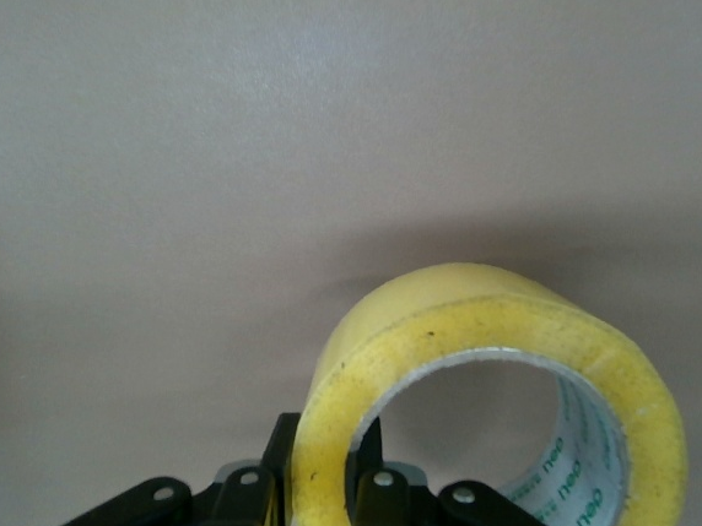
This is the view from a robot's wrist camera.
Question: Where along the depth axis is the tape at (x=458, y=304), counting from the camera, in millimetres? Roughly is fine.
Answer: I'd say 125mm.

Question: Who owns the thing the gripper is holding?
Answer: The photo can't tell me that.

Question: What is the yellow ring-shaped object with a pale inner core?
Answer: A roll of tape

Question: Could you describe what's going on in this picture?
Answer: A black gripper is pinching a roll of yellowish tape by its rim, with one finger inside the ring and one outside. Behind it is a plain greyish surface with soft shadows. Green lettering is visible on the inside of the roll's pale core.

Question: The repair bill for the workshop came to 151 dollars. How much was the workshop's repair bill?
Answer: 151 dollars

